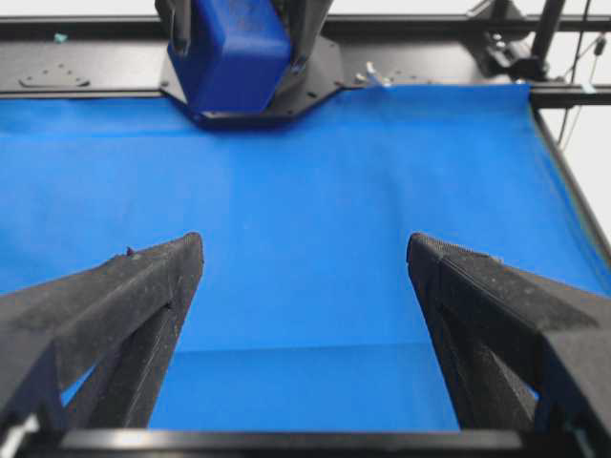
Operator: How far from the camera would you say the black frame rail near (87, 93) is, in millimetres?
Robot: 668mm
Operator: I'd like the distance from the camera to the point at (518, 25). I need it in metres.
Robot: 0.801m
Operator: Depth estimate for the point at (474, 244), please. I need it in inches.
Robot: 21.3in
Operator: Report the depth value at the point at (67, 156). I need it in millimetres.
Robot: 611mm
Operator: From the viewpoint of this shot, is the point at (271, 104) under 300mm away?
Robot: No
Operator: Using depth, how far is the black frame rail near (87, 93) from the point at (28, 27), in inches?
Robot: 7.5in
